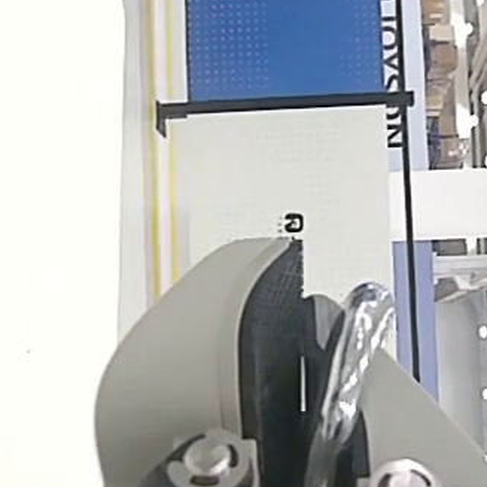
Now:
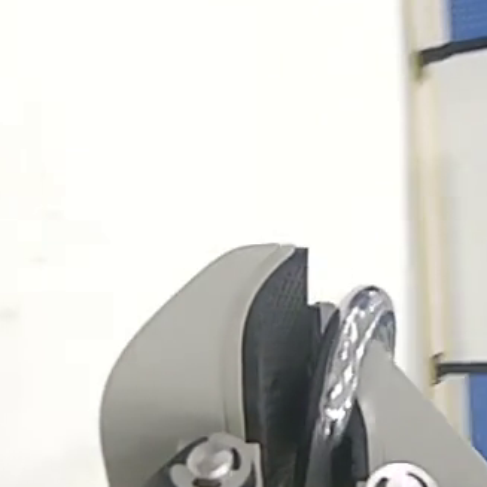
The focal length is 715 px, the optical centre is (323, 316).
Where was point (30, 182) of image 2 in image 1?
out of view
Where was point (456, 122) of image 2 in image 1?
[192, 178]
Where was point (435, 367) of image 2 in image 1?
hidden
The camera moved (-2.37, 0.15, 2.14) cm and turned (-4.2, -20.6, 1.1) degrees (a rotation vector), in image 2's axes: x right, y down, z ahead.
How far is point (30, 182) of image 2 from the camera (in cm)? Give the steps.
In image 1: out of view, so can't triangulate
Depth by eye ≈ 24.9 cm
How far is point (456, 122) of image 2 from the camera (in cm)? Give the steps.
In image 1: (192, 178)
Lens distortion: small
With the camera's turn undone = (192, 178) rotated by (4.2, 20.6, -1.1) degrees = (449, 123)
Parallax in x = 449 - 456 = -7 px, too small to triangulate
Depth by eye ≈ 319.5 cm
